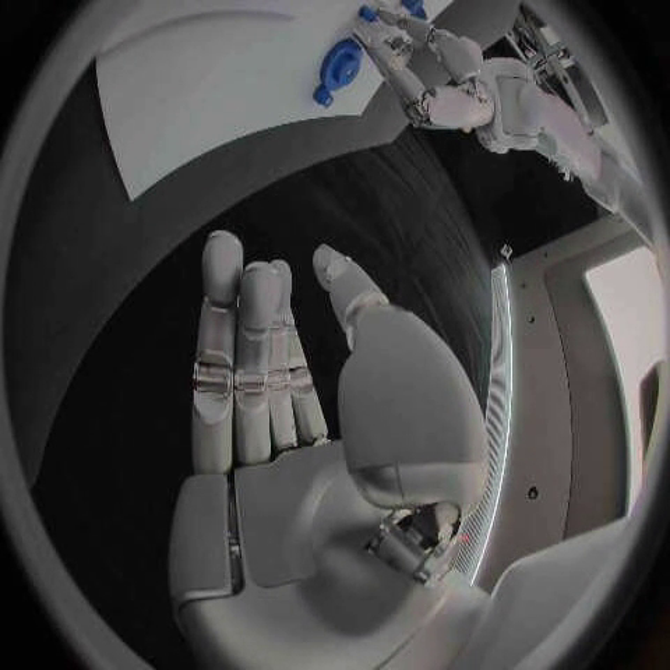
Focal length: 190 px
From where the picture was taken, pixel (194,154) is about 12.4 cm away.
Pixel (182,186) lies at roughly 14.3 cm from the camera.
distance from pixel (182,186) to pixel (212,196) is roughly 6.2 cm
Pixel (240,162) appears at a camera distance of 19.3 cm.
